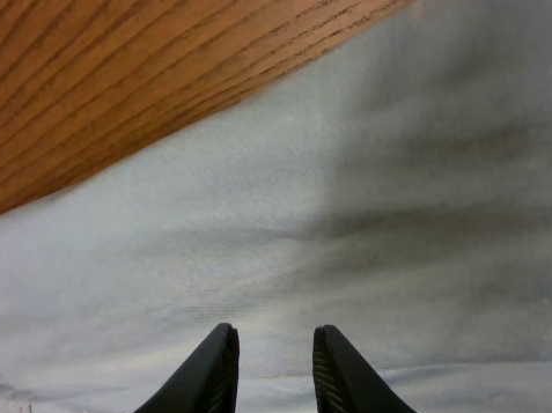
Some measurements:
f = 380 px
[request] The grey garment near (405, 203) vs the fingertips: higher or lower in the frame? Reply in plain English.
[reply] The grey garment near (405, 203) is higher in the frame.
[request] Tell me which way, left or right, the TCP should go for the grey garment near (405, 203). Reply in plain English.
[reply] To bring the tool in line with the grey garment, nudge it right.
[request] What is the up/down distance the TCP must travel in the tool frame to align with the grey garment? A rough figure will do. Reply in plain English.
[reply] Measured in the wrist cam image, the grey garment's vertical distance from the end effector's aim line is 11 mm up.
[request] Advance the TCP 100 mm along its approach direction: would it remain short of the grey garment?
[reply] no
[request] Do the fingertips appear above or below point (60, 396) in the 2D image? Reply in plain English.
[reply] In the 2D image, the fingertips are above point (60, 396).
